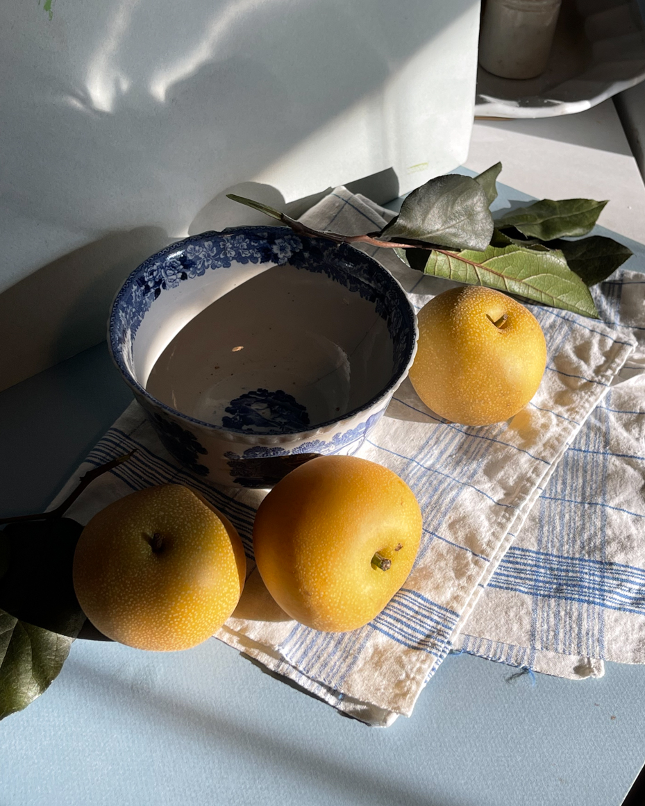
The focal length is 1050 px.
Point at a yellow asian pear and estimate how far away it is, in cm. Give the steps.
Pixel: (337, 540)
Endpoints: (296, 619), (375, 464)
Span in the image = sqrt((375 - 296)^2 + (619 - 464)^2) = 174 px
True span: about 7.4 cm
Depth = focal length * true span / span in the image = 1050 * 7.4 / 174 = 44.7 cm
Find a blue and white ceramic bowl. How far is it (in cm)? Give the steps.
Pixel: (260, 350)
Endpoints: (113, 355), (415, 345)
Span in the image = sqrt((415 - 113)^2 + (355 - 345)^2) = 302 px
True span: about 15.9 cm
Depth = focal length * true span / span in the image = 1050 * 15.9 / 302 = 55.3 cm
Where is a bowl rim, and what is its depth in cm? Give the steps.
Pixel: (233, 433)
Endpoints: (107, 324), (416, 341)
Span in the image = sqrt((416 - 107)^2 + (341 - 324)^2) = 309 px
True span: about 14.6 cm
Depth = focal length * true span / span in the image = 1050 * 14.6 / 309 = 49.6 cm
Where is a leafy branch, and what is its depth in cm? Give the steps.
Pixel: (489, 243)
Endpoints: (228, 194), (621, 262)
Span in the image = sqrt((621 - 228)^2 + (262 - 194)^2) = 399 px
True span: about 22.6 cm
Depth = focal length * true span / span in the image = 1050 * 22.6 / 399 = 59.5 cm
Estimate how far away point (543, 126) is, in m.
0.78
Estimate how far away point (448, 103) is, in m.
0.68
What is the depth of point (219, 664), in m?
0.47
